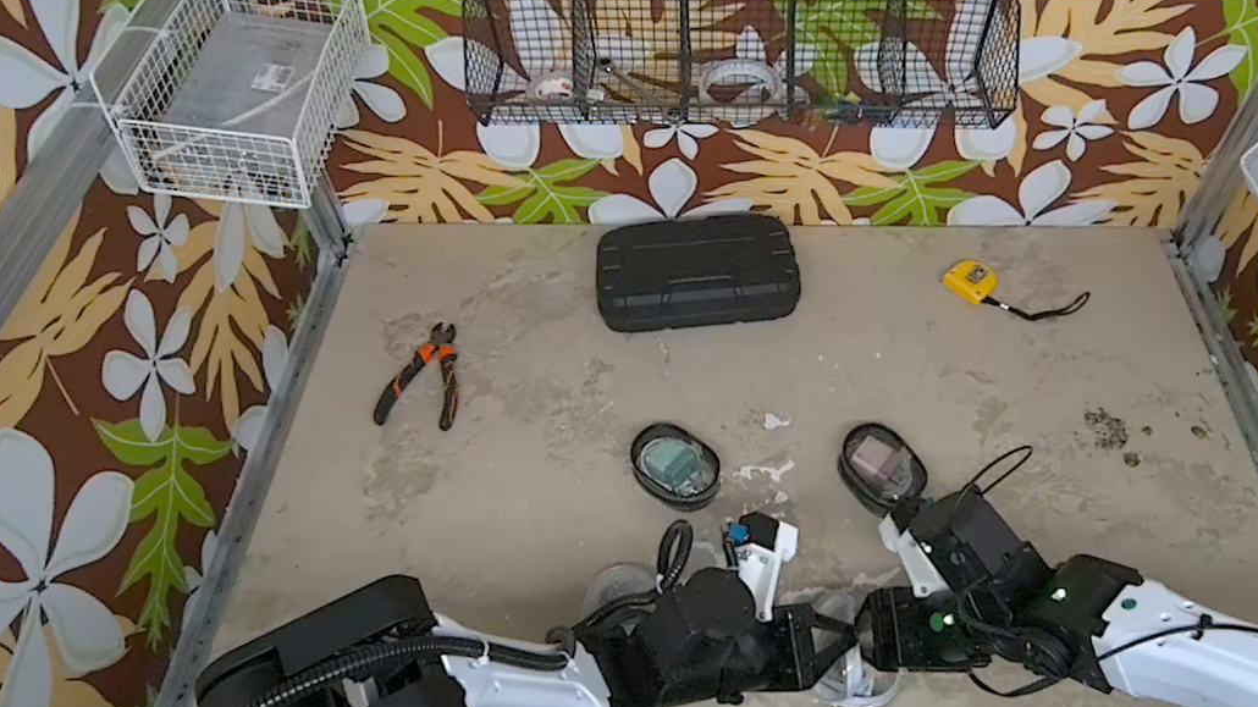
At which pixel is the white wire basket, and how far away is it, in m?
(236, 79), 0.873 m
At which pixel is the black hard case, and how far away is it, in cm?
(702, 269), 112.0 cm
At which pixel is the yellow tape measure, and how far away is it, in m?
(975, 281), 1.159 m
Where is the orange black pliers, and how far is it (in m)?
(442, 347), 1.094 m
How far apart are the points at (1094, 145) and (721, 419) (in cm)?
61.1
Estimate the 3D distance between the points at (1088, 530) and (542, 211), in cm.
80.4
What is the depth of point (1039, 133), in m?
1.150
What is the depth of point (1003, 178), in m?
1.205
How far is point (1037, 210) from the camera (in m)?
1.260
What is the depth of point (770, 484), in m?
0.995
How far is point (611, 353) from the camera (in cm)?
111.2
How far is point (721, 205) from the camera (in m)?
1.252
